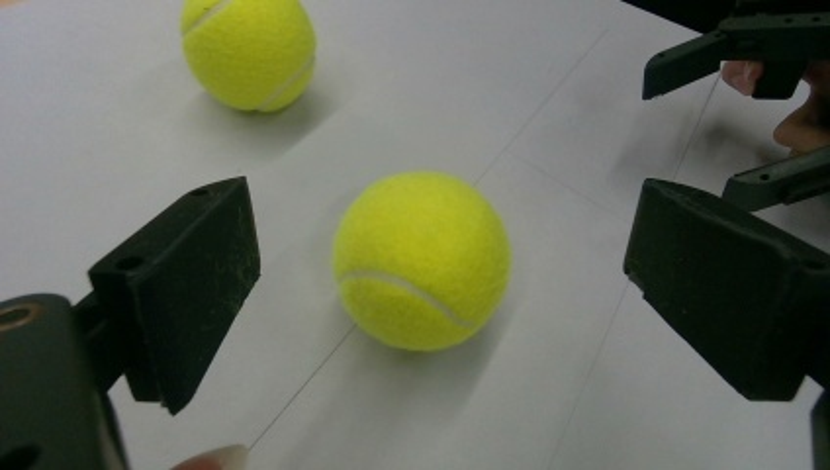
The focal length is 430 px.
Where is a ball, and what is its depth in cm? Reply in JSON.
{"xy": [423, 261], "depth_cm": 13.0}
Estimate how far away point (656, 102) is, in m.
0.302
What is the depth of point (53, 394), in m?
0.046
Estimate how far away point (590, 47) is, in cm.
32.8
